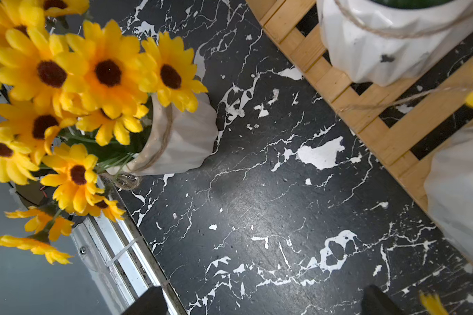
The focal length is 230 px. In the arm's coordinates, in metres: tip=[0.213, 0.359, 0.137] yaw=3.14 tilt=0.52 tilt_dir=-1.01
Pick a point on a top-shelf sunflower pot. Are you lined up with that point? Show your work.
Top-shelf sunflower pot: at (384, 42)
Going straight down, the gripper lands at: (304, 222)
Offset right in the image ≈ 0.049 m
Offset up in the image ≈ 0.107 m
Image right, in the arm's axes = (cos(yaw), sin(yaw)) = (cos(3.14), sin(3.14)) = (-1.000, 0.002)
Image up, in the arm's axes = (-sin(yaw), cos(yaw)) = (-0.002, -1.000)
Move = offset right × image right + offset up × image up = 0.049 × (-1.000, 0.002) + 0.107 × (-0.002, -1.000) = (-0.049, -0.107) m
Goal = tip + move = (0.213, 0.359) + (-0.049, -0.107) = (0.164, 0.252) m
Distance to move = √((-0.049)² + (-0.107)²) = 0.118 m
Lined up (within 0.02 m)? 0.118 ≥ 0.02, so no
